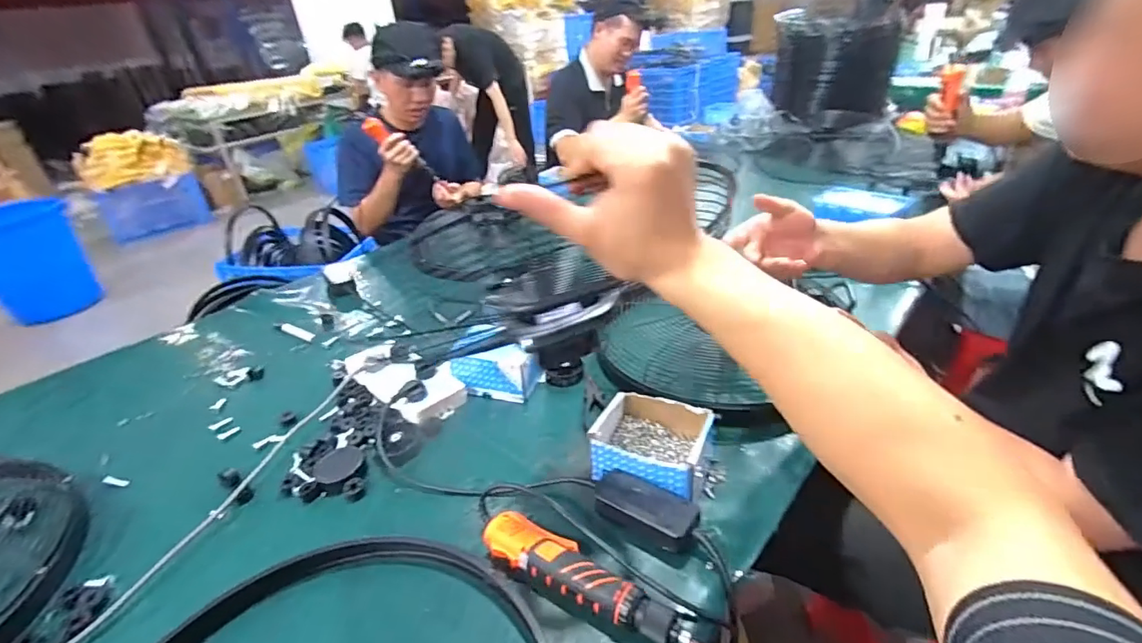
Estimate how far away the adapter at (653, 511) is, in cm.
59.1
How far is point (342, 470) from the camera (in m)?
0.713
